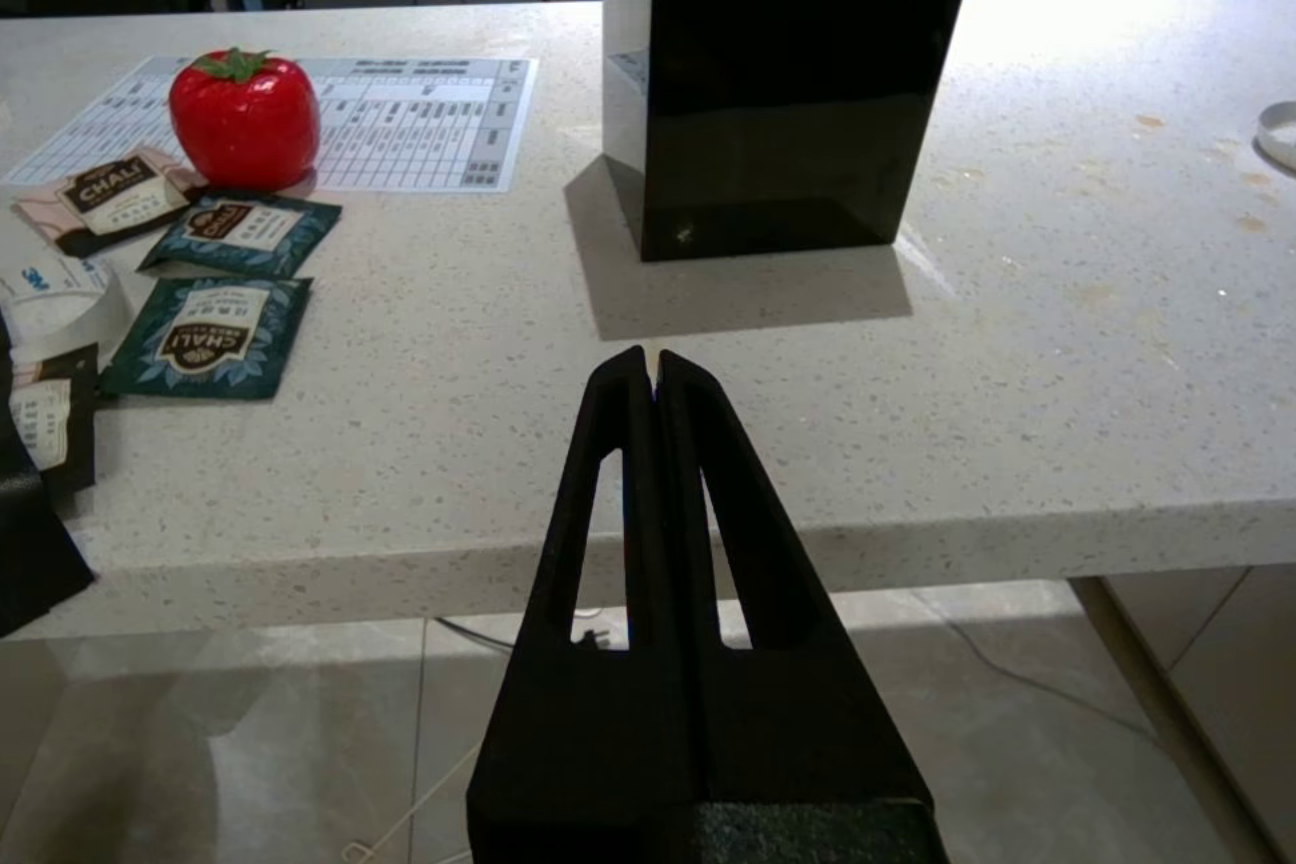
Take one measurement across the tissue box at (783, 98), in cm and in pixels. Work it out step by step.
Physical size ≈ 13.5 cm
Opposite edges: (647, 98), (935, 98)
Size in pixels = 935 − 647 = 288 px
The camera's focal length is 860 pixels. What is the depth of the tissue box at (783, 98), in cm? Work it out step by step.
Depth = focal length × physical size / size in pixels = 860 × 13.5 / 288 = 40.3 cm
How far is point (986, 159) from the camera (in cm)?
52.3
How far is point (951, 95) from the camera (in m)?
0.595
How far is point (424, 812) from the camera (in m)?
1.119
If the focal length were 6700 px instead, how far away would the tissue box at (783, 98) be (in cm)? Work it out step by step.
Depth = focal length × physical size / size in pixels = 6700 × 13.5 / 288 = 314.1 cm
